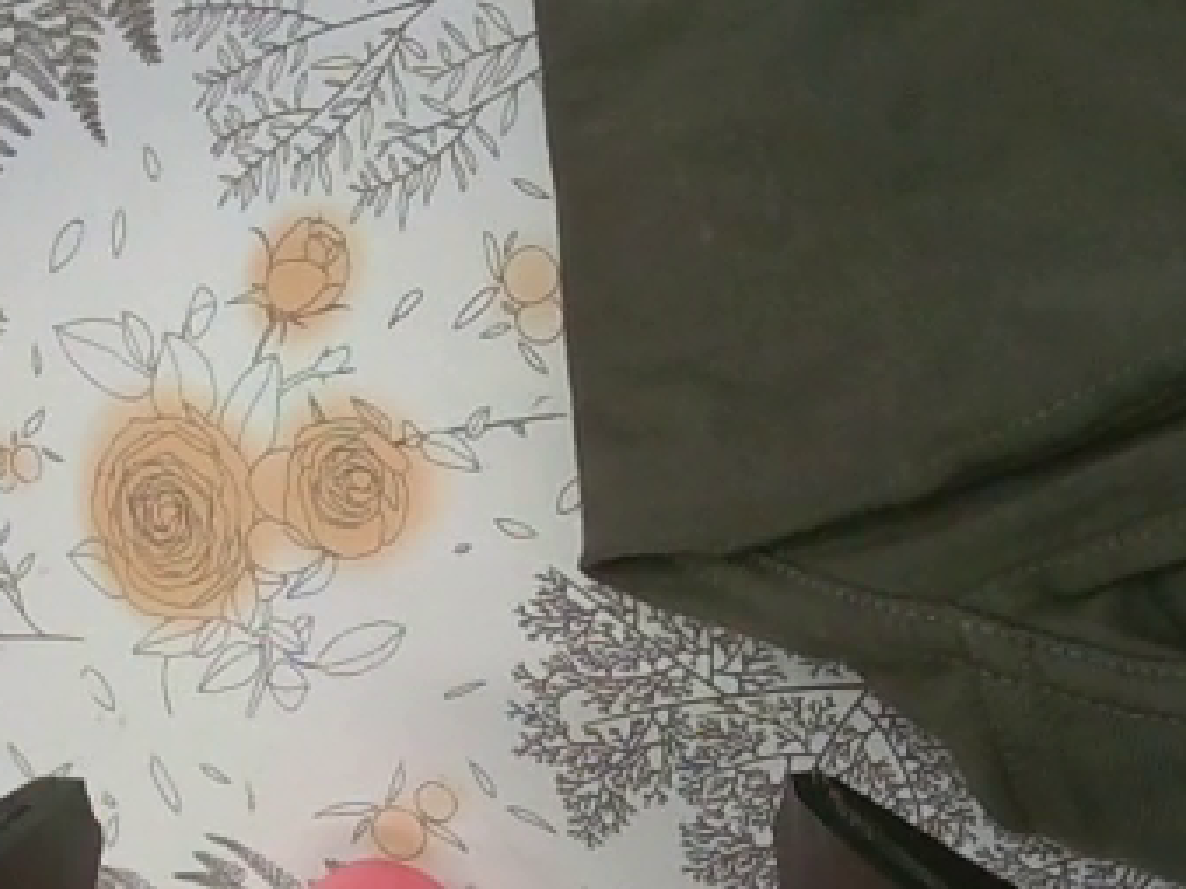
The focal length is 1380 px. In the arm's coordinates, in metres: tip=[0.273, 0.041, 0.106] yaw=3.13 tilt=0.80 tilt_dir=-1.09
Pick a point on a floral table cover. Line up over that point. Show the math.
Floral table cover: at (131, 460)
Where the gripper would land: (687, 652)
Error right in the image ≈ -0.115 m
Error up in the image ≈ 0.030 m
Image right, in the arm's axes = (cos(yaw), sin(yaw)) = (cos(3.13), sin(3.13)) = (-1.000, 0.012)
Image up, in the arm's axes = (-sin(yaw), cos(yaw)) = (-0.012, -1.000)
Move = error right · image right + error up · image up = -0.115 · (-1.000, 0.012) + 0.030 · (-0.012, -1.000) = (0.115, -0.031) m
New position = tip + move = (0.273, 0.041) + (0.115, -0.031) = (0.388, 0.010) m
Length of the move = √(0.115² + (-0.031)²) = 0.119 m
Lined up to begin with (within 0.02 m)? 0.119 ≥ 0.02, so no
